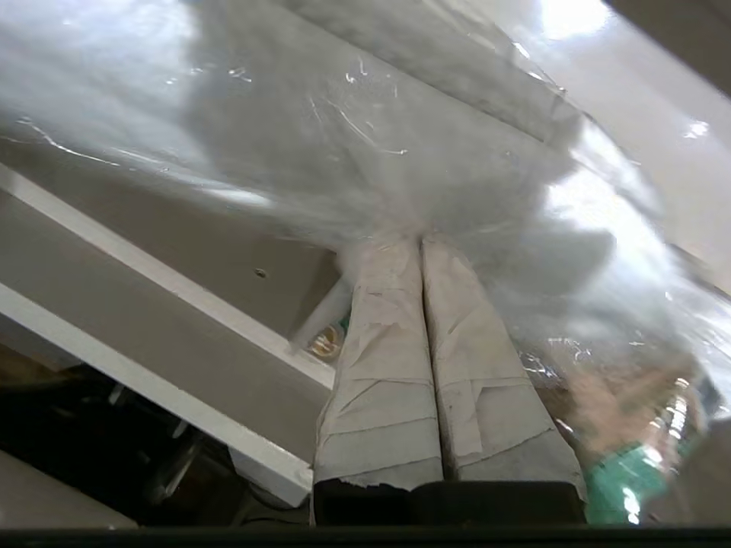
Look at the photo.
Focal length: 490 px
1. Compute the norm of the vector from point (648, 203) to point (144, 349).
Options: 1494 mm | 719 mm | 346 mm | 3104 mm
346 mm
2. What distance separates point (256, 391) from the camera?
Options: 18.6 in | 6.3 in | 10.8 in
10.8 in
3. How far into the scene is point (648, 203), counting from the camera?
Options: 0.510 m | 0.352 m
0.352 m
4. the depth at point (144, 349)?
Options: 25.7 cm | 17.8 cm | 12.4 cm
25.7 cm
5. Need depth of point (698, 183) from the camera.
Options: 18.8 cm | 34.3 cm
34.3 cm
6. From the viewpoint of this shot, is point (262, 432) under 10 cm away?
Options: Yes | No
No
